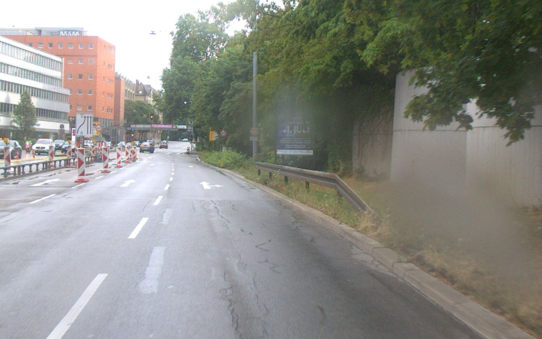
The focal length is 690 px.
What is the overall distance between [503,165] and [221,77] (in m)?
58.0

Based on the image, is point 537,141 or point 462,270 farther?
point 537,141

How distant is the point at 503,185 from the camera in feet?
42.1

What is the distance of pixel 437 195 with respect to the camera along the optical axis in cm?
1467

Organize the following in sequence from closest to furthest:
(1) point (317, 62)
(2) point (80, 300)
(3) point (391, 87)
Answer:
(2) point (80, 300) < (1) point (317, 62) < (3) point (391, 87)

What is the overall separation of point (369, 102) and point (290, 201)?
5149mm

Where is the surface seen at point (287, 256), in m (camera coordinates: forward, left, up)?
(9.35, -0.22, -1.11)

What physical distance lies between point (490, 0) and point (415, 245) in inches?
135

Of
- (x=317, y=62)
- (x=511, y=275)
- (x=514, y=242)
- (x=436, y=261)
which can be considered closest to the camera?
(x=511, y=275)

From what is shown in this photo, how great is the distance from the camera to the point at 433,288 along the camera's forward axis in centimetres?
730

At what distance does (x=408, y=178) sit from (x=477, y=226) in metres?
6.52

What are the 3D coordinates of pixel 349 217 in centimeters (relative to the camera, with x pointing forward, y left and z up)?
(1288, -146, -84)

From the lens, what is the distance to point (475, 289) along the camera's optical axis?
7.15 metres

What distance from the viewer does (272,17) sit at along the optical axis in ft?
81.3

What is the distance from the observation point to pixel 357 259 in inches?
365

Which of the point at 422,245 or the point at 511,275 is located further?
the point at 422,245

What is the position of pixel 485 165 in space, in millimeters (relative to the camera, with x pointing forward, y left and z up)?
(13313, -4080, 86)

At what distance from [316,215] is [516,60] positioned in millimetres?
6004

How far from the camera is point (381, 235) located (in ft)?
34.7

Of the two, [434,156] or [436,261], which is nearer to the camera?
[436,261]

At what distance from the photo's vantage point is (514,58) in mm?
10036

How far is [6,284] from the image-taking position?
7.25 meters

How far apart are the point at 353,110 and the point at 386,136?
2.07m
